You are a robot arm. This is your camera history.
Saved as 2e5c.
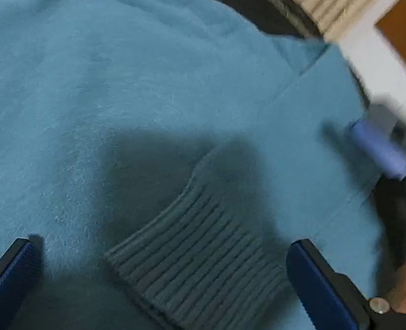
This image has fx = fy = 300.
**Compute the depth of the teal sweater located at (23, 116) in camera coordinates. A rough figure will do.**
That's 5 inches.

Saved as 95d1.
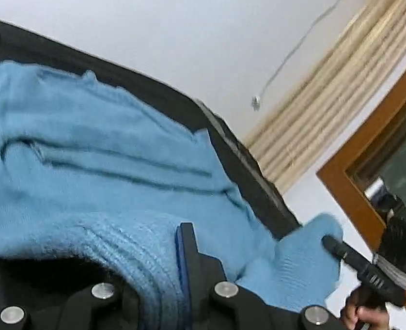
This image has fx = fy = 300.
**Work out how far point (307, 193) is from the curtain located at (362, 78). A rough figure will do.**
About 25 inches apart.

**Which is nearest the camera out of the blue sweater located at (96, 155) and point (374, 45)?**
the blue sweater located at (96, 155)

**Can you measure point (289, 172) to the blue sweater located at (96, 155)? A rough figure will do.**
roughly 49 inches

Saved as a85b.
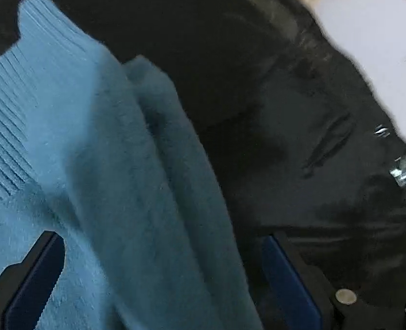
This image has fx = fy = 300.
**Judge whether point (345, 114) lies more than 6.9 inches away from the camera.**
Yes.

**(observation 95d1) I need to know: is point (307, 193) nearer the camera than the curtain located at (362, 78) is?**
No.

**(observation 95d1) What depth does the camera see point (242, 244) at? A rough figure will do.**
I'd estimate 18 inches.

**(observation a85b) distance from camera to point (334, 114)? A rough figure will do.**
Its depth is about 13 inches.

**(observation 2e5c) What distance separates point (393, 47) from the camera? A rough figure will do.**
About 35 inches.

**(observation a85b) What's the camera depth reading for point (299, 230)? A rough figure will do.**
It's about 10 inches away.

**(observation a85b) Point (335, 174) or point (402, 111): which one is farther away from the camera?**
It's point (402, 111).

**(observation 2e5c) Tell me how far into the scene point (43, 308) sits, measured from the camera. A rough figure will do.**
About 4 inches from the camera.

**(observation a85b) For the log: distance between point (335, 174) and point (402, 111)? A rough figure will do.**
roughly 32 inches

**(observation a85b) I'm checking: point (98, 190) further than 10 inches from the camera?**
No.

